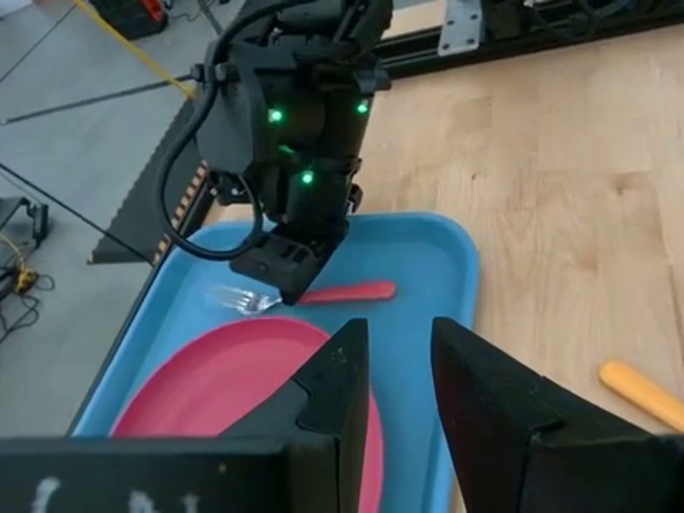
- the tray at pixel x=327, y=311 range from camera (metres): 0.430
- the point at x=117, y=69 z distance from camera (metres): 3.728
- distance from camera to the point at x=680, y=362 (metres): 0.292
- d(the point at x=113, y=392, the tray at pixel x=327, y=311) (metres): 0.227
- the point at x=22, y=238 to the point at x=680, y=362 straight line (metres): 3.196
- the point at x=277, y=36 depth (metres): 0.314
